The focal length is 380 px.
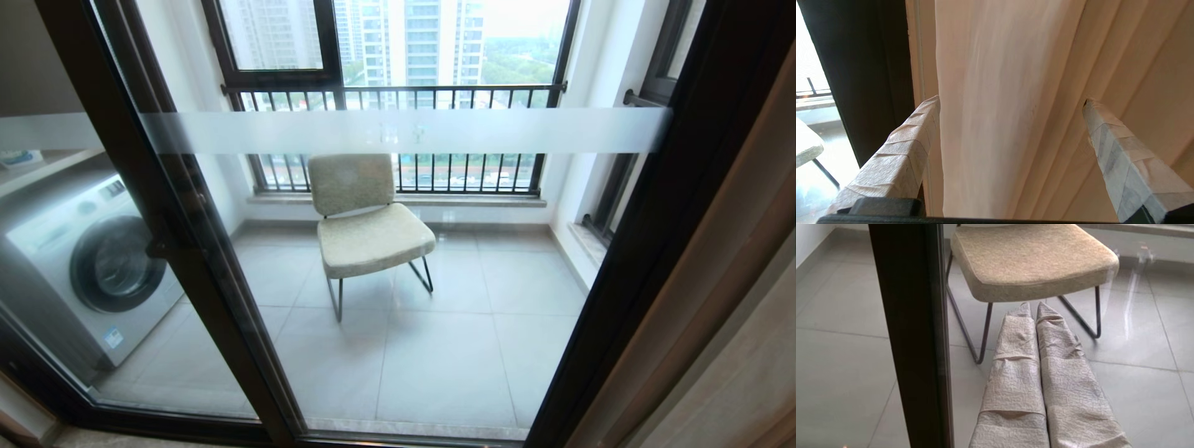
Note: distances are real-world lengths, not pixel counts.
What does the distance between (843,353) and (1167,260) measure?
180.1 centimetres

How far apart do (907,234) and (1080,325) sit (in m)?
1.382

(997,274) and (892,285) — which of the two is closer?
(892,285)

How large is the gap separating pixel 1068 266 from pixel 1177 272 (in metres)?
0.997

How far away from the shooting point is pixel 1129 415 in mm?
1454

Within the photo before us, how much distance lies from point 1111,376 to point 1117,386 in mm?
54

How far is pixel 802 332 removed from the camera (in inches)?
68.69

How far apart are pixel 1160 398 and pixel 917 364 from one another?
1137mm

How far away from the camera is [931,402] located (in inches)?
33.18

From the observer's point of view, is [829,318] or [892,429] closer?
[892,429]

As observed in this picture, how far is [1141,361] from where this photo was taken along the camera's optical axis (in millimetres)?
1666

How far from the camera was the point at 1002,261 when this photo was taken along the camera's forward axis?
4.968ft

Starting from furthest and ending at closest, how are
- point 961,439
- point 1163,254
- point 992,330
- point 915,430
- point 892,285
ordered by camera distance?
point 1163,254 > point 992,330 > point 961,439 > point 915,430 > point 892,285

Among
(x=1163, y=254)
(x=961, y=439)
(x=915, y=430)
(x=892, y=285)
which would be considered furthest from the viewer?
(x=1163, y=254)

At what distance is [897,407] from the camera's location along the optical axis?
1463mm

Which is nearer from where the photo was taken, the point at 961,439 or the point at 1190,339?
the point at 961,439

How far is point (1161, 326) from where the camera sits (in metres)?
1.832

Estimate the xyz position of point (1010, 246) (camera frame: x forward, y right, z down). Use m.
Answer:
(1.613, 0.068, -0.370)

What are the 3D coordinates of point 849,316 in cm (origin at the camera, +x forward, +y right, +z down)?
(182.7, -68.8, -8.6)

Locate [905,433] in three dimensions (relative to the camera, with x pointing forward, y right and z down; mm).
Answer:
(1378, -318, 356)

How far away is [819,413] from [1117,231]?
173.1 cm

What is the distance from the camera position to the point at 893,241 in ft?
1.907

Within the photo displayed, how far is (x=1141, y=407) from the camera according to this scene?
4.867 ft
